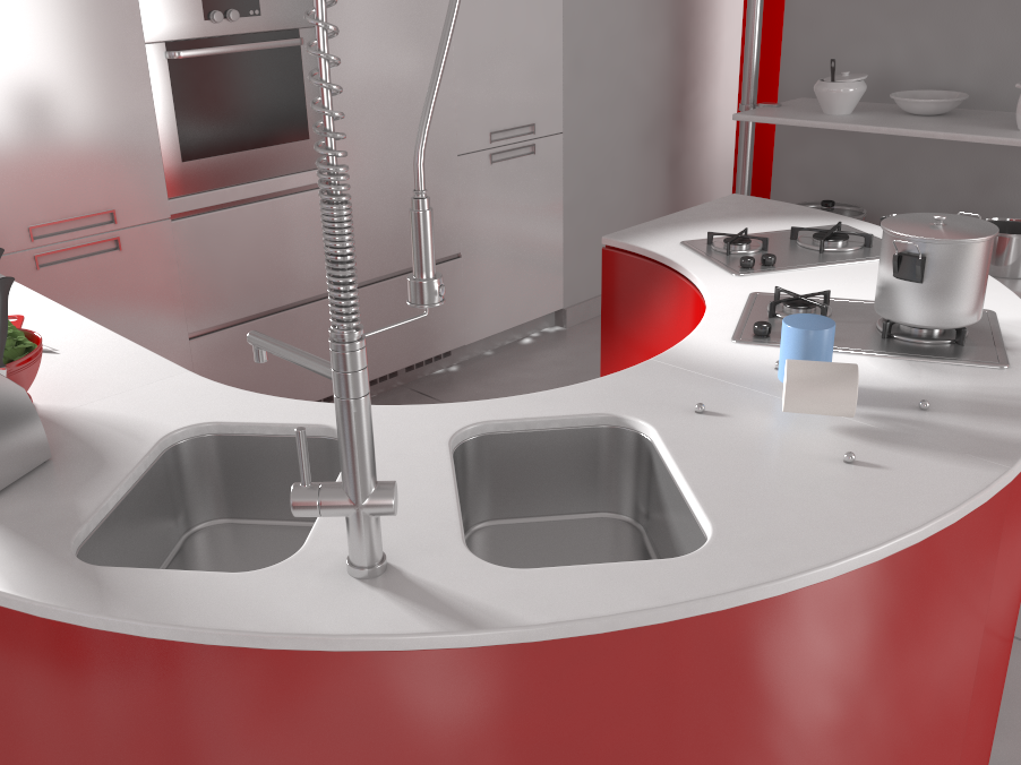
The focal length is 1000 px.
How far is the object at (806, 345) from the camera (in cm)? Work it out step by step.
Edge pixels: (783, 318), (783, 381)
Physical span ≈ 10.2 cm
Span in the image = 381 − 318 = 63 px
Depth = focal length × physical span / span in the image = 1000 × 10.2 / 63 = 161.9 cm
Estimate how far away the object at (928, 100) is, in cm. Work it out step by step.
Edge pixels: (891, 97), (967, 97)
Physical span ≈ 29.1 cm
Span in the image = 967 − 891 = 76 px
Depth = focal length × physical span / span in the image = 1000 × 29.1 / 76 = 382.9 cm
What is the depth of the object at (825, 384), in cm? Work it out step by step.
Edge pixels: (783, 388), (858, 388)
Physical span ≈ 11.3 cm
Span in the image = 858 − 783 = 75 px
Depth = focal length × physical span / span in the image = 1000 × 11.3 / 75 = 150.7 cm
